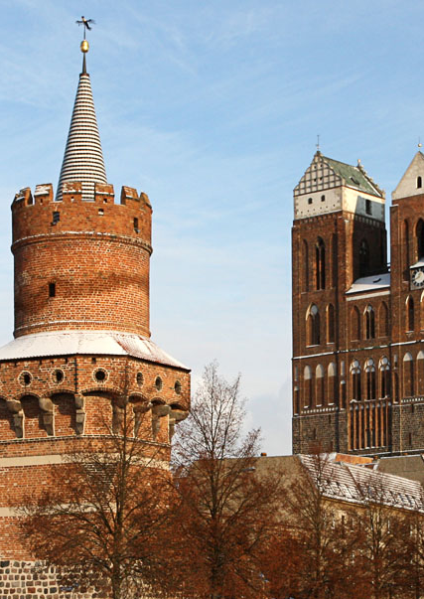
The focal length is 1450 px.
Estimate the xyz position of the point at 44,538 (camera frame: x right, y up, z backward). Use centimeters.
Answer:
(-566, -807, -4907)

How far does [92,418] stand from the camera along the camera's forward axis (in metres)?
59.6

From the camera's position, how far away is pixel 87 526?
45.0m

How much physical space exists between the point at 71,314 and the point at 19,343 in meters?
2.60

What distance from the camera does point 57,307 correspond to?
6186 cm

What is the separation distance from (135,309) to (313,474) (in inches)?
594

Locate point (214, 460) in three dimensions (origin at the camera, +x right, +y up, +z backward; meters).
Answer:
(0.10, -5.58, -50.33)

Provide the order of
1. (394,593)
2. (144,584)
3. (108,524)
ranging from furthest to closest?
(394,593), (144,584), (108,524)

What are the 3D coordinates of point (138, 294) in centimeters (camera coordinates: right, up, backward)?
(-320, 22, -6332)

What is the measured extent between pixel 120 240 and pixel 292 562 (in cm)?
1585

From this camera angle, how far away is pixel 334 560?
207ft

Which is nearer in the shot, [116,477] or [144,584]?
[116,477]

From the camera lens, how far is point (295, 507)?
65.8m

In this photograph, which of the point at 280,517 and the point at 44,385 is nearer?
the point at 44,385

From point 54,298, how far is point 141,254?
437 centimetres

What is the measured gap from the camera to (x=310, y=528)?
6450 centimetres

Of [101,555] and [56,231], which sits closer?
[101,555]

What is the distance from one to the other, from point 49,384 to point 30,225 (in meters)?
7.48

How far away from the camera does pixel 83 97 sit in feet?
219

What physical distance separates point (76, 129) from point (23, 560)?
19363 mm

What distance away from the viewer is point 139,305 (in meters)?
63.3

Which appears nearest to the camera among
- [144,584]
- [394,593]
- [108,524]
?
[108,524]

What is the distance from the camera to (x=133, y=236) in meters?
63.1
